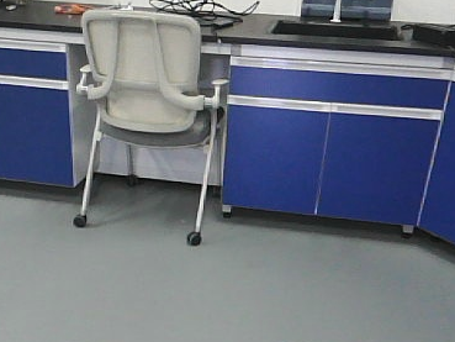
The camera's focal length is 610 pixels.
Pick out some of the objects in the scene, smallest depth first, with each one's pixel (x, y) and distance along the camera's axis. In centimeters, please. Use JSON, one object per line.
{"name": "white mesh office chair", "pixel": [142, 70], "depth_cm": 220.6}
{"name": "blue cabinet", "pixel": [299, 80], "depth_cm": 230.2}
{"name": "blue cabinet", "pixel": [376, 168], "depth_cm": 239.2}
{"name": "blue cabinet", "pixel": [273, 162], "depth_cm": 246.4}
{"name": "black sink", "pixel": [343, 30], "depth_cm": 251.8}

